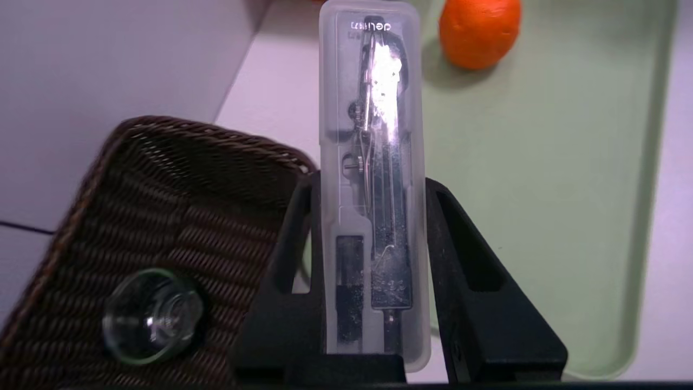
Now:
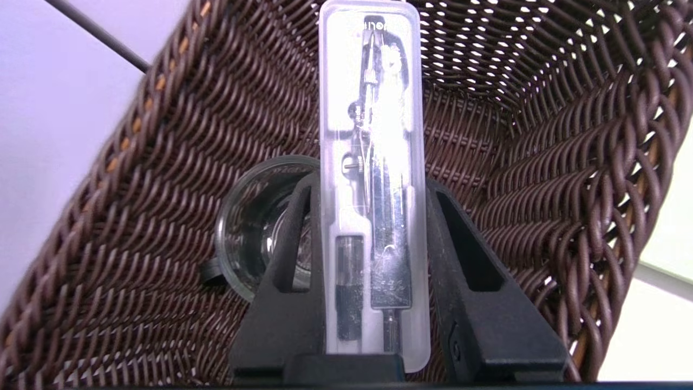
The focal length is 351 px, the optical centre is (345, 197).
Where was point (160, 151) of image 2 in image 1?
[64, 279]
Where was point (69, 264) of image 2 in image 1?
[5, 356]
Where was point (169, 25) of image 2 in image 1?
[65, 206]
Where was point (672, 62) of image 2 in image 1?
hidden
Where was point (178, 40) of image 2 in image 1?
[71, 214]
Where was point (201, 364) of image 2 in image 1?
out of view
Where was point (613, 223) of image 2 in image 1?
hidden
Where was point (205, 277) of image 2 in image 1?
[103, 349]
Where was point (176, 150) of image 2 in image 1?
[76, 275]
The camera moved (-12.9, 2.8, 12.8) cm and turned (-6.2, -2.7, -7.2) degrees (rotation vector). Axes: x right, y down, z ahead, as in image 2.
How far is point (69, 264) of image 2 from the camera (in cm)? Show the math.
In image 1: (5, 356)
Lens distortion: small
Without the rotation = (5, 356) rotated by (6.2, 2.7, 7.2) degrees = (33, 268)
Disparity in x = 33 - 69 = -36 px
Pixels from centre = 33 - 345 = -312 px
Depth = (focal length * move right - pixels from centre * move ahead) / disparity = (351 * (-12.9) - (-312) * 12.8) / (-36) = (-4527.9 - (-3993.6)) / (-36) = -534.3 / (-36) = 14.8 cm
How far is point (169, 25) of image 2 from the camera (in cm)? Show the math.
In image 1: (65, 206)
Lens distortion: small
Without the rotation = (65, 206) rotated by (6.2, 2.7, 7.2) degrees = (92, 135)
Disparity in y = 135 - 25 = 110 px
Pixels from centre = 135 - 197 = -62 px
Depth = (focal length * move down - pixels from centre * move ahead) / disparity = (351 * 2.8 - (-62) * 12.8) / 110 = (982.8 - (-793.6)) / 110 = 1776.4 / 110 = 16.1 cm
